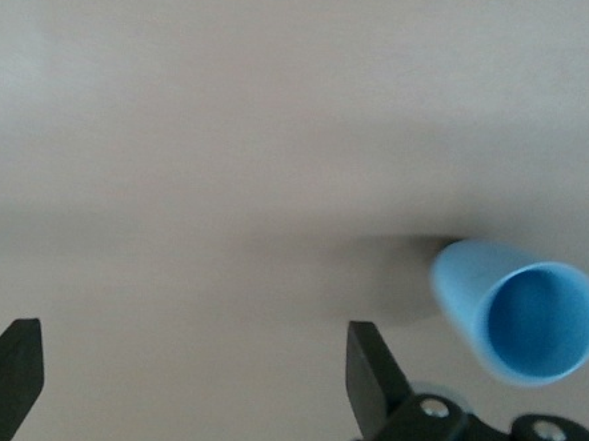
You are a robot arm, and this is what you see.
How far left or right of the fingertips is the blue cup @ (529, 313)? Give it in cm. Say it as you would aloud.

right twenty-three centimetres

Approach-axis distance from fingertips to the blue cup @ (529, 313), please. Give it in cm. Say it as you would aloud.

twenty-one centimetres

